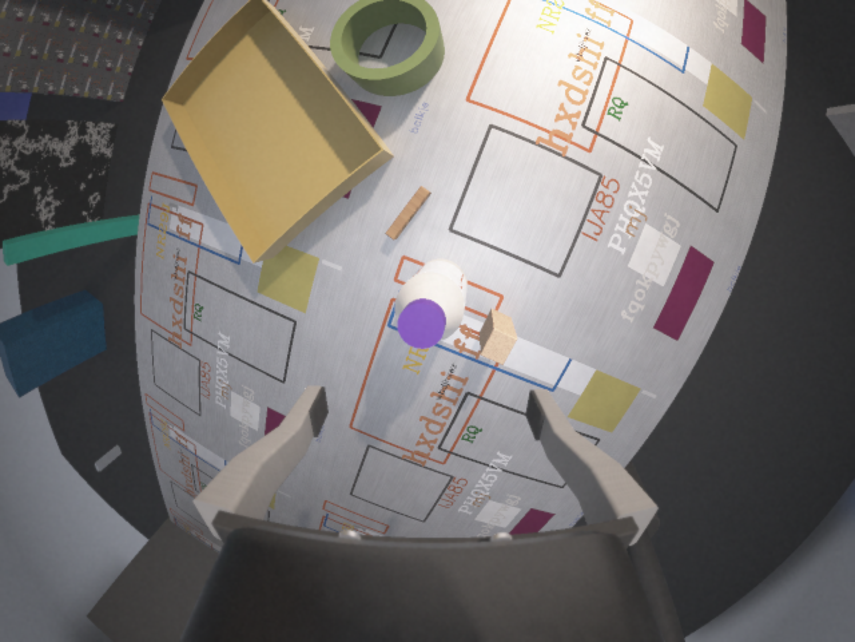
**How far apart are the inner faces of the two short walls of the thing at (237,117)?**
~10 inches

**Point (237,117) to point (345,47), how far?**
~6 inches

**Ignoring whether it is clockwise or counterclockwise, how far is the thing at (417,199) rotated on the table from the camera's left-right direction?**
~52 degrees

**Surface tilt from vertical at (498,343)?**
~90 degrees

